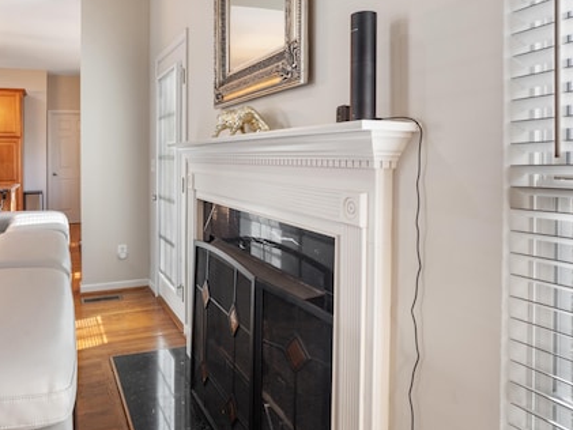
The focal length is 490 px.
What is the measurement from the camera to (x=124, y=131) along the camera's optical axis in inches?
173

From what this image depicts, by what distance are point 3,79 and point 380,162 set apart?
7.85 metres

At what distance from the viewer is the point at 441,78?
1.16m

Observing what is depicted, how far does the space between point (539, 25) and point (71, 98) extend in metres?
8.36

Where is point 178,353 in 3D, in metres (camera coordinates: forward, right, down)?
(3.00, -0.66, 0.84)

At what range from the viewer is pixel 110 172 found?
14.4 ft

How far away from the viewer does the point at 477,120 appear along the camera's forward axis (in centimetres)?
107

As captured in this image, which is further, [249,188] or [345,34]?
[249,188]

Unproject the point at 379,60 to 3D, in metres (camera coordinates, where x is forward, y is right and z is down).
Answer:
(1.35, 0.25, -0.42)

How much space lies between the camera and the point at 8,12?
4626 mm

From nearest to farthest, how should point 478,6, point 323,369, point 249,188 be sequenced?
point 478,6
point 323,369
point 249,188

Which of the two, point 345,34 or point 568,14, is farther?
point 345,34

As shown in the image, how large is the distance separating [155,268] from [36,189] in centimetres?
461

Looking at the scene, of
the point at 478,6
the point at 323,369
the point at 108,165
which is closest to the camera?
the point at 478,6

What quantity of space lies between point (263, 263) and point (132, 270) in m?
2.95

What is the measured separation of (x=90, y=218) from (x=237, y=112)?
2655 mm

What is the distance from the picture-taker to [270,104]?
6.82 feet

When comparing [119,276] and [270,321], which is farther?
[119,276]

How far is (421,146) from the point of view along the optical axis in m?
1.22

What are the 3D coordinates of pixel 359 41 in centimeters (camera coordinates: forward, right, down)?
(124, 18, -44)

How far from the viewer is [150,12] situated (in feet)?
14.3

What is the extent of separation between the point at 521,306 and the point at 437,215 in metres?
0.27

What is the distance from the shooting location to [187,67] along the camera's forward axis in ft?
10.8
